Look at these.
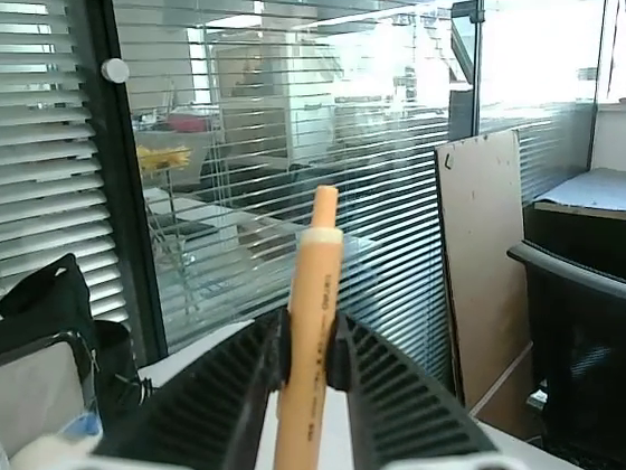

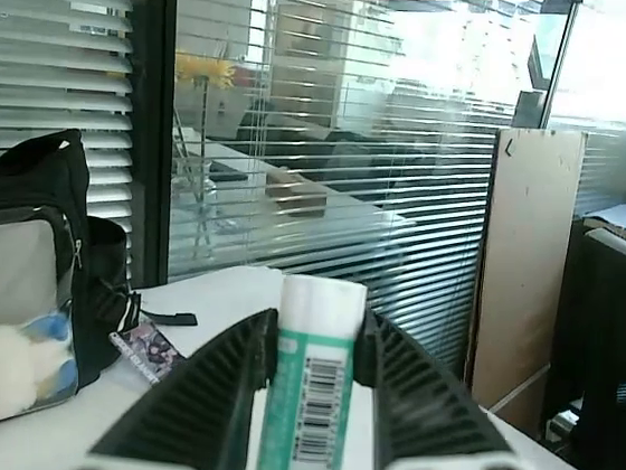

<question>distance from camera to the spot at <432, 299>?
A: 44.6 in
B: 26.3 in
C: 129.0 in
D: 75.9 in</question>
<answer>A</answer>
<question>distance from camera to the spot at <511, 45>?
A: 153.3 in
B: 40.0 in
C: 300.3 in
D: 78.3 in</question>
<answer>B</answer>
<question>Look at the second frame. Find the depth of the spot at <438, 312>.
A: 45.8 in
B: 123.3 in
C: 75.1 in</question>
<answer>A</answer>
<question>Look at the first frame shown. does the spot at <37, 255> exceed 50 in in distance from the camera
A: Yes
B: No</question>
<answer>B</answer>
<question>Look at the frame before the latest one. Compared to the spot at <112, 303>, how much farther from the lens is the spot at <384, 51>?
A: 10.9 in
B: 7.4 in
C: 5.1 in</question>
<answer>A</answer>
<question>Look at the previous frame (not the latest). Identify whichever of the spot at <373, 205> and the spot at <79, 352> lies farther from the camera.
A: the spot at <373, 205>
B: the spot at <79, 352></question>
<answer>A</answer>
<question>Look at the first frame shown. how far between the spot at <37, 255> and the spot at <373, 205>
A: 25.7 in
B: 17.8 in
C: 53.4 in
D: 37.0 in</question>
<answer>A</answer>
